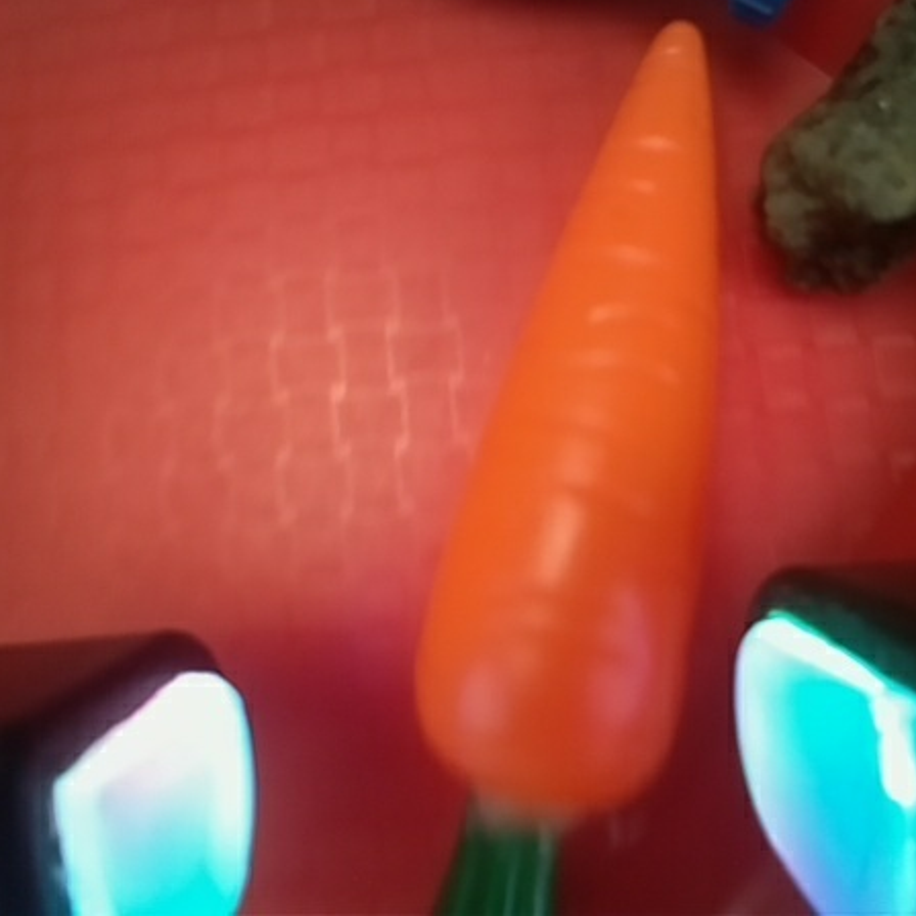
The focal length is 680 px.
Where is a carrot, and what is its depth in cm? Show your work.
Pixel: (593, 448)
Edge pixels: (477, 457), (706, 488)
Apparent size = √((706 − 477)² + (488 − 457)²) = 231 px
True size ≈ 2.6 cm
Depth = focal length × true size / apparent size = 680 × 2.6 / 231 = 7.7 cm
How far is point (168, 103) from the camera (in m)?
0.099
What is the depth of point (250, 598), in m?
0.091
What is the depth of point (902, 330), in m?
0.093
